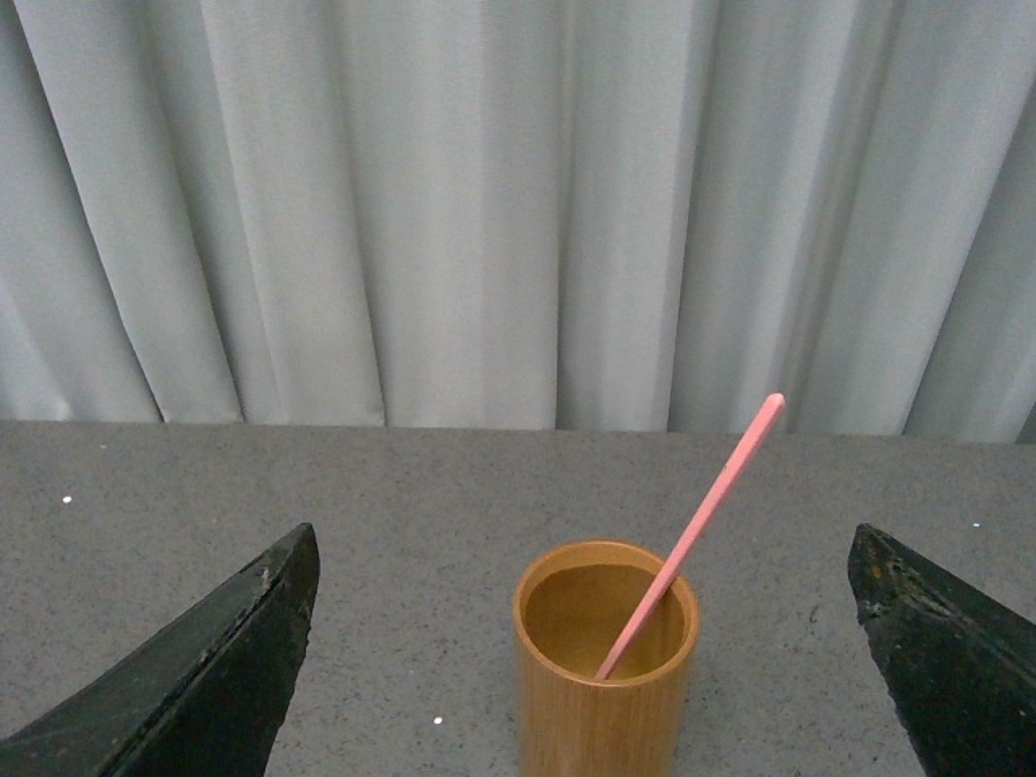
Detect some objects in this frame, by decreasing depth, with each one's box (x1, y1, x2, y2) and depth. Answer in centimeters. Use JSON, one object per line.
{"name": "gray curtain", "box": [0, 0, 1036, 440], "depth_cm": 53.1}
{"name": "brown cup", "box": [513, 541, 699, 777], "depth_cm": 33.3}

